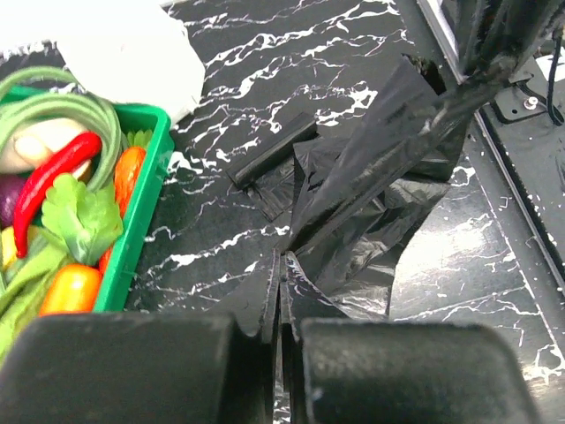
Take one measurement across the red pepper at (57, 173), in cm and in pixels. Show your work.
True size ≈ 13.8 cm
Edge pixels: (14, 235), (88, 131)
Size in the image = √((88 − 14)² + (235 − 131)²) = 128 px
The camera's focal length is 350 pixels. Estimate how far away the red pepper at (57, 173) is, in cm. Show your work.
Depth = focal length × true size / size in the image = 350 × 13.8 / 128 = 37.7 cm
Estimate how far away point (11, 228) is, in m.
0.38
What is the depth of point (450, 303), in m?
0.36
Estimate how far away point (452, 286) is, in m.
0.37
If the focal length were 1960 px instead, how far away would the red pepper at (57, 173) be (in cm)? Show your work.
Depth = focal length × true size / size in the image = 1960 × 13.8 / 128 = 211.3 cm
